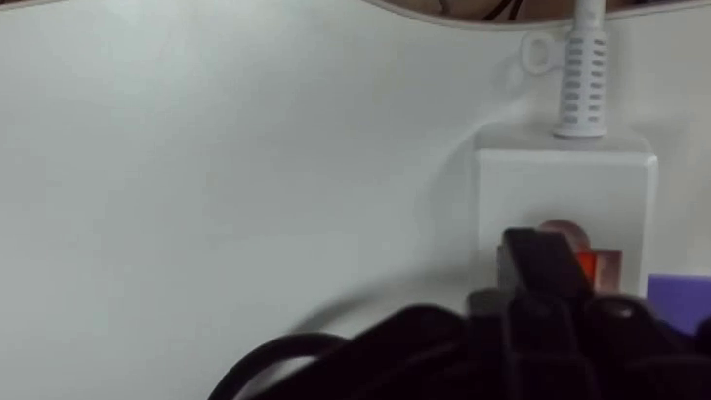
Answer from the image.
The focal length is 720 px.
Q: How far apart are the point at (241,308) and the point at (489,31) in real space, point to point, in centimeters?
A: 12.6cm.
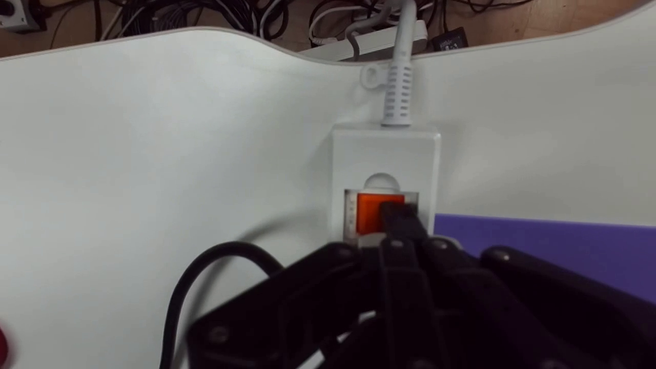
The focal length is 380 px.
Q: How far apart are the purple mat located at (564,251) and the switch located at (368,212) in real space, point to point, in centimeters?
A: 11.8cm.
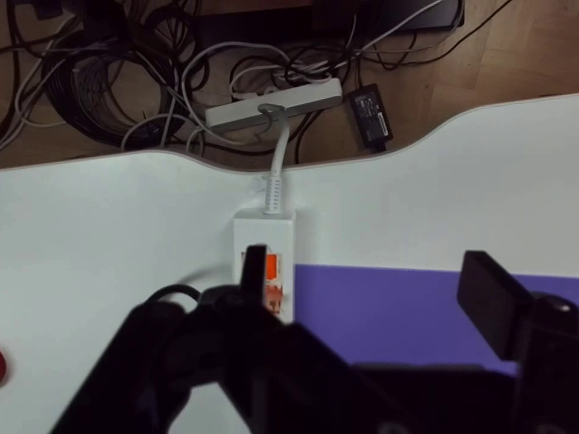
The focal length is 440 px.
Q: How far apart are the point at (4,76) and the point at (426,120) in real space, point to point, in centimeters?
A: 101.2cm.
